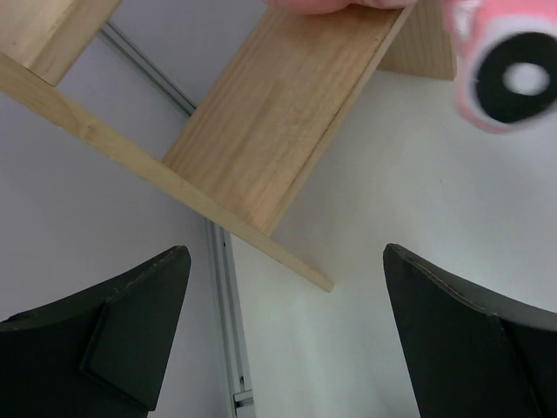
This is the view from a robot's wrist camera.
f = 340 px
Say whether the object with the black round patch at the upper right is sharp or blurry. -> Blurry
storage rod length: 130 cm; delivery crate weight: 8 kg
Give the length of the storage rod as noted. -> 130 cm
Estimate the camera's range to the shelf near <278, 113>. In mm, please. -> 368 mm.
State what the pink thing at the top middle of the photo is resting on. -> The pink thing is on a wooden board.
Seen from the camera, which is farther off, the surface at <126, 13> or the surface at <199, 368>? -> The surface at <126, 13>.
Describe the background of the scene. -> The background is plain, pale grey-white surfaces with a metal-looking strip running along them.
